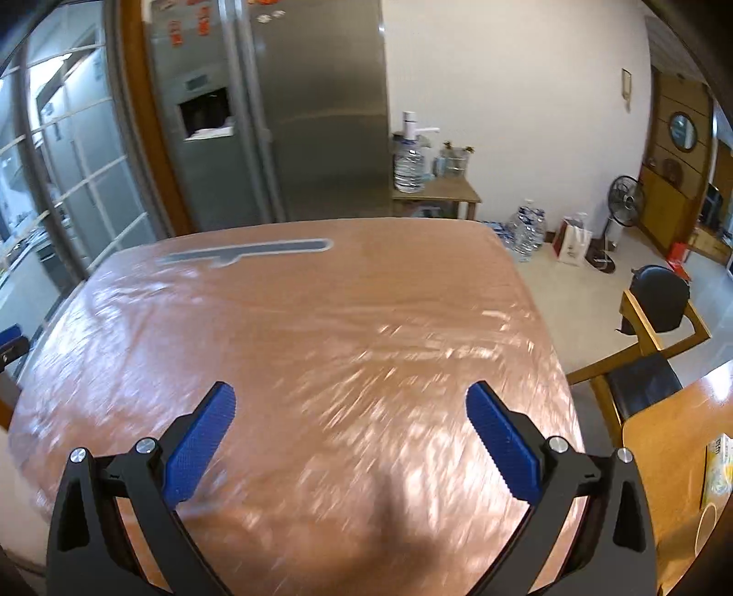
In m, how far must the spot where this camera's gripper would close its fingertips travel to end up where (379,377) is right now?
0.077

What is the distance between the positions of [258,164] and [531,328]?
40.05 inches

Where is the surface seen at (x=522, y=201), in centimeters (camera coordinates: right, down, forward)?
(114.2, -72.7, 156.4)

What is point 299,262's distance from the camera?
12.19 inches

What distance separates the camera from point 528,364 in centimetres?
19.6

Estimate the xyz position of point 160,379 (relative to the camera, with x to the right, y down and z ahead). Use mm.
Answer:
(-178, 64, 209)

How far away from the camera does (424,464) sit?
0.155 m

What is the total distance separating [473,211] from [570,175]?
3.037 feet

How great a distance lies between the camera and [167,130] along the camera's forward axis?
809mm

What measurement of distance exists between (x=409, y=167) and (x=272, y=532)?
1.460m

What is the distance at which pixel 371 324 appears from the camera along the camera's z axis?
240mm

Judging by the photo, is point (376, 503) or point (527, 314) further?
point (527, 314)

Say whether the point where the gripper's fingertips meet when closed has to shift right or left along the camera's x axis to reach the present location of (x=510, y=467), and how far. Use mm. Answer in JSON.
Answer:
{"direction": "right", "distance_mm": 49}

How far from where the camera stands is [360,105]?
752 mm

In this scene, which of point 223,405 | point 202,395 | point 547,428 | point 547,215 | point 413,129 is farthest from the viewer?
point 547,215

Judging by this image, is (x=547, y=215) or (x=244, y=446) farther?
(x=547, y=215)

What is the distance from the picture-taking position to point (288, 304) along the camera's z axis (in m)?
0.264

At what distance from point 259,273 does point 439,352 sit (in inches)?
8.20

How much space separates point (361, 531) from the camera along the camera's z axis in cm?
12.8

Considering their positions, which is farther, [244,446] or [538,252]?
[538,252]

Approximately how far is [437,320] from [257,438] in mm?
173

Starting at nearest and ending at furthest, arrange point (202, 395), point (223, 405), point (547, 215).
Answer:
point (223, 405), point (202, 395), point (547, 215)

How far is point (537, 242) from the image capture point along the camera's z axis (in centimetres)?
156.1

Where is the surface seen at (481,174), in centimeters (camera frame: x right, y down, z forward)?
(79.1, -83.6, 148.3)

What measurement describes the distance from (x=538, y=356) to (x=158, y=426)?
1.061ft

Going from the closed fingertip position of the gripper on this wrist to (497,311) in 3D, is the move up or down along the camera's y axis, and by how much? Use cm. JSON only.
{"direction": "up", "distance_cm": 3.4}

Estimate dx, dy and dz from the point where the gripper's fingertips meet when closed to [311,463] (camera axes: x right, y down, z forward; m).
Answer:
(-0.028, 0.062, 0.032)
